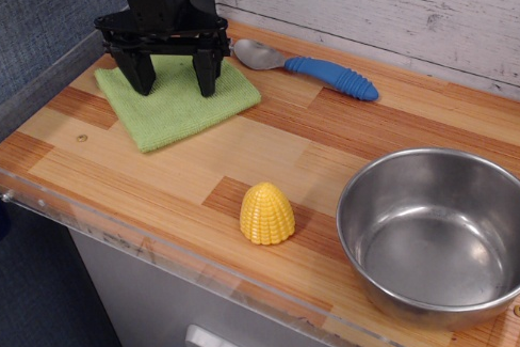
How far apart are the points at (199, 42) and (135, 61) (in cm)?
5.9
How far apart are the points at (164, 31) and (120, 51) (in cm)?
4.3
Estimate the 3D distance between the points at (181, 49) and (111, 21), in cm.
5.6
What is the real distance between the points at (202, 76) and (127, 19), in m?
0.07
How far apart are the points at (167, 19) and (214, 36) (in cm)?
4.0
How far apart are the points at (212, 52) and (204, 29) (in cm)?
2.1
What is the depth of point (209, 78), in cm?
50.4
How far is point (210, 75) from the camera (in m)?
0.50
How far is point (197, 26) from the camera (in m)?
0.48
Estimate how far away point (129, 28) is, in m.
0.48
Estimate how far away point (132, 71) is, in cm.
50.8
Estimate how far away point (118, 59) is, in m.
0.50
